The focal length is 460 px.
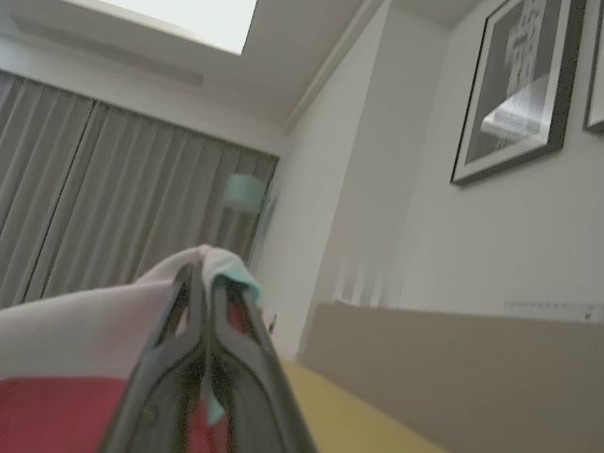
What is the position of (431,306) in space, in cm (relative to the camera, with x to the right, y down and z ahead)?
(38.4, 24.6, 151.0)

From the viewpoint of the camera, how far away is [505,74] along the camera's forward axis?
4.874ft

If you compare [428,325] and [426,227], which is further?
[426,227]

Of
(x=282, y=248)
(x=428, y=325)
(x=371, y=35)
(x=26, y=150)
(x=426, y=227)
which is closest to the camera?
(x=428, y=325)

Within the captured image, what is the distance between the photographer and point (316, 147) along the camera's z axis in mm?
2589

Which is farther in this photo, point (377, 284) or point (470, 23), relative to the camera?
point (470, 23)

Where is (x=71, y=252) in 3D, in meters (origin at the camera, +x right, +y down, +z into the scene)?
(-1.743, 0.196, 3.279)

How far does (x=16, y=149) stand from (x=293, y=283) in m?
2.621

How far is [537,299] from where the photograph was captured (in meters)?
1.123

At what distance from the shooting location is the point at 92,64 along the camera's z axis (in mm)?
3518

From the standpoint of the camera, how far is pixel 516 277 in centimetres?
121.4

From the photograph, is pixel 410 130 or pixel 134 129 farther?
pixel 134 129

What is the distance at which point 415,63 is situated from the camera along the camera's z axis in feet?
6.569

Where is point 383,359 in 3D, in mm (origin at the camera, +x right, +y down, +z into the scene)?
(183, 307, 1119)

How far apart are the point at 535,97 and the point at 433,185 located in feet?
1.636

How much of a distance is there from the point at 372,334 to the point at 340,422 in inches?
22.98

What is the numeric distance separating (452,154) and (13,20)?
335.8cm

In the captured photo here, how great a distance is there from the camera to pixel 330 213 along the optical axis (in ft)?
6.216

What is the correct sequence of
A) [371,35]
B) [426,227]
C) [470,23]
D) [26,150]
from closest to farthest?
[426,227] → [470,23] → [371,35] → [26,150]

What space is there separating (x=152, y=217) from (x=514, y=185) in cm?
275.1

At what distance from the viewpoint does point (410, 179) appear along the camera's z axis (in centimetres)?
190.5

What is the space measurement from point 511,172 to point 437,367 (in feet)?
2.221

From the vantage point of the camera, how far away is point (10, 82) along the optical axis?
3345mm
